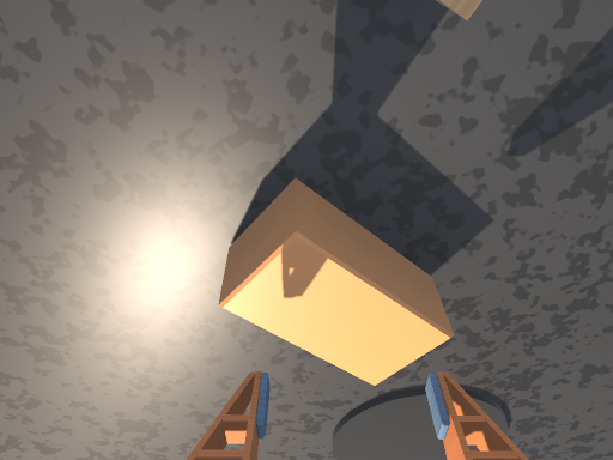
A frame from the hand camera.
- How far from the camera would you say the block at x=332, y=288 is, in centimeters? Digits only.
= 12.4
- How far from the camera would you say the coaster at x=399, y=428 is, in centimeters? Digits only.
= 22.4
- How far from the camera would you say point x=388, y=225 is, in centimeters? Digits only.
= 14.8
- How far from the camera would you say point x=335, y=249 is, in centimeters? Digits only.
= 12.1
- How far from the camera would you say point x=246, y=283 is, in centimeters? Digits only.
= 12.2
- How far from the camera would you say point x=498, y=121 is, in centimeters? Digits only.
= 12.5
